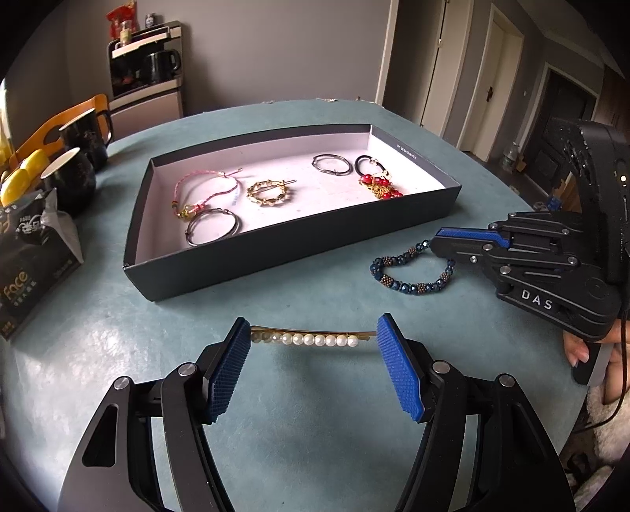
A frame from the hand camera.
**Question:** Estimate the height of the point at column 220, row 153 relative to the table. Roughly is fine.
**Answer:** 1 inch

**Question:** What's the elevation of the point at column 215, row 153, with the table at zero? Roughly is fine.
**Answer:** 1 inch

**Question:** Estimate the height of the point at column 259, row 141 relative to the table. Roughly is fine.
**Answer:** 1 inch

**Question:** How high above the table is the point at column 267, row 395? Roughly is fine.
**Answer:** 0 inches

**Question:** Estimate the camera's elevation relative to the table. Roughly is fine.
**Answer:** 5 inches

